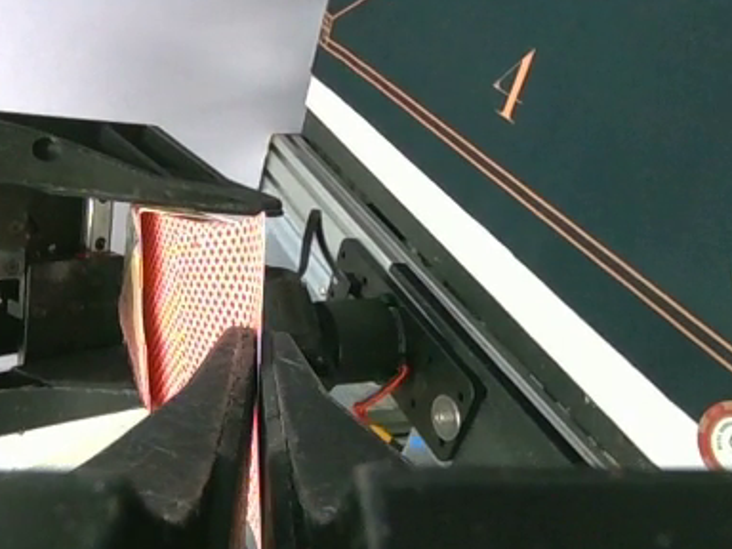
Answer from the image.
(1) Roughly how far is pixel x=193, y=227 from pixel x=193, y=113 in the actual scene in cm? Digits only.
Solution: 57.3
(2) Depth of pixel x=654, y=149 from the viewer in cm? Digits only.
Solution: 38.3
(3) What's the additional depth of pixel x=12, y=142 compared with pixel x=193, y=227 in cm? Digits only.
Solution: 4.4
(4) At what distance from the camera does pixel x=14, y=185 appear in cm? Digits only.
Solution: 25.6
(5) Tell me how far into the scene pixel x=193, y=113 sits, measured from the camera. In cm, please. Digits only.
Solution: 72.7
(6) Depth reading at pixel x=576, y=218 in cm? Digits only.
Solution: 42.8
